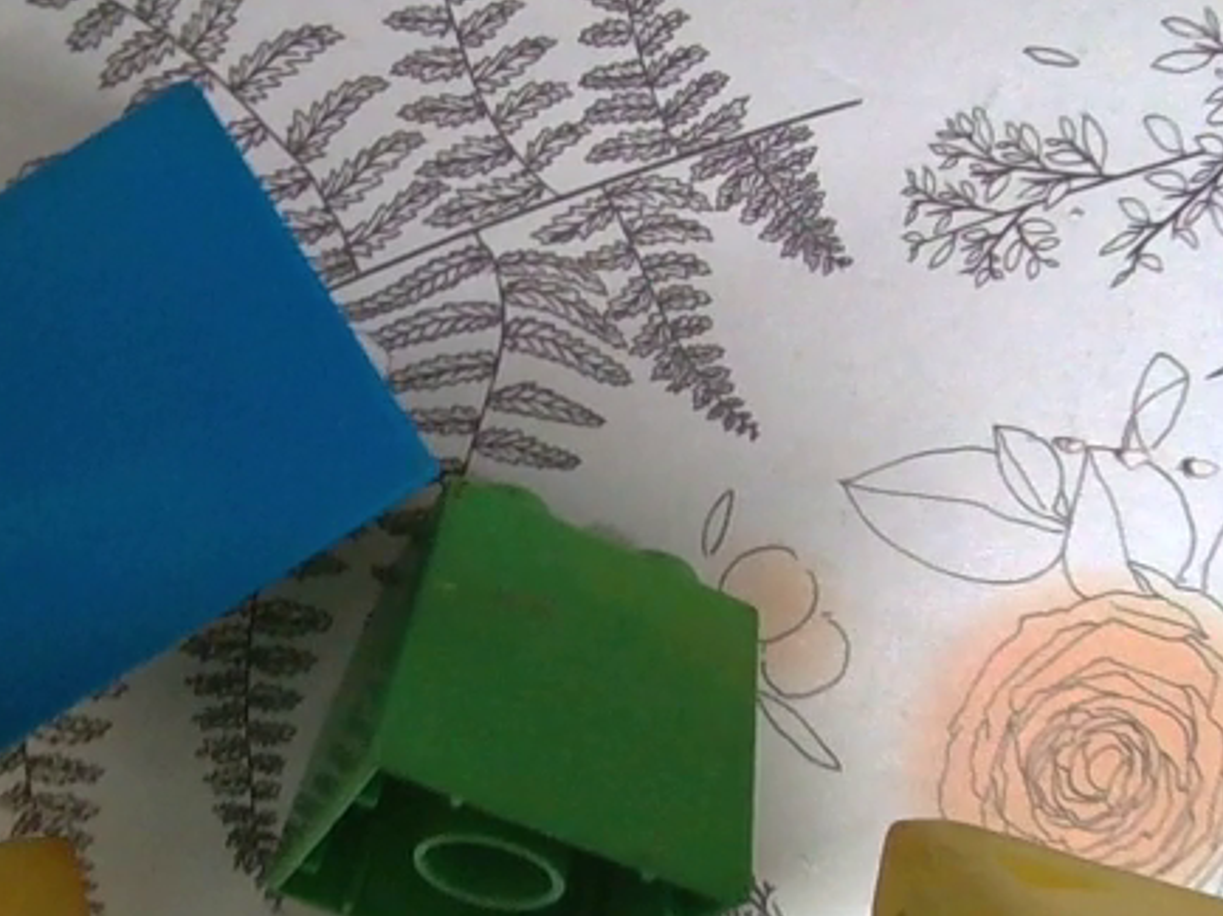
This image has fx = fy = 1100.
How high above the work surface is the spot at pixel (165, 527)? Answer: 1.2 inches.
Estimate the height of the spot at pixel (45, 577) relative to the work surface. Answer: 1.2 inches.
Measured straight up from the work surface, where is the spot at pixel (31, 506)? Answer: 1.2 inches.
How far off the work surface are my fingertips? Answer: 0.7 inches.
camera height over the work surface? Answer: 4.2 inches.
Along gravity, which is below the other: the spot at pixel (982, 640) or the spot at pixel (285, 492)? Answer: The spot at pixel (982, 640).
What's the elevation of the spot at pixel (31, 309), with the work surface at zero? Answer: 1.2 inches.
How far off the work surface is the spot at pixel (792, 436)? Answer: 0.0 inches.
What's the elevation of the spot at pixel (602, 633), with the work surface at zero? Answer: 0.7 inches.
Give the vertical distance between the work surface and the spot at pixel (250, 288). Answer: 1.2 inches.
